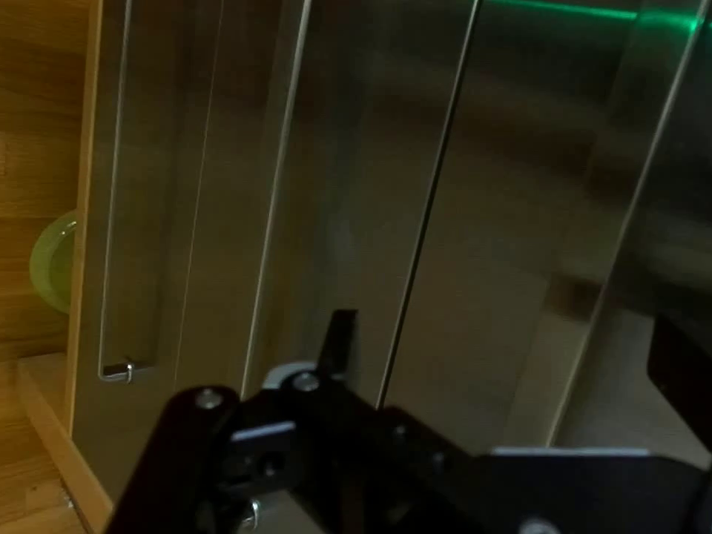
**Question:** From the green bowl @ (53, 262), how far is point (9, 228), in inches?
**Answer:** 2.8 in

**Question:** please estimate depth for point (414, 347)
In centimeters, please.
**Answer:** 27.4 cm

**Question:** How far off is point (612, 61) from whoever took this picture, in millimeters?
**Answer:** 191 mm

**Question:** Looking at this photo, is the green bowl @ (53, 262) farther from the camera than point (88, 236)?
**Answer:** yes

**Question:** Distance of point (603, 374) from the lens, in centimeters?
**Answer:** 19.8 cm

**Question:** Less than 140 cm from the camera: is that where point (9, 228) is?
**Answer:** yes

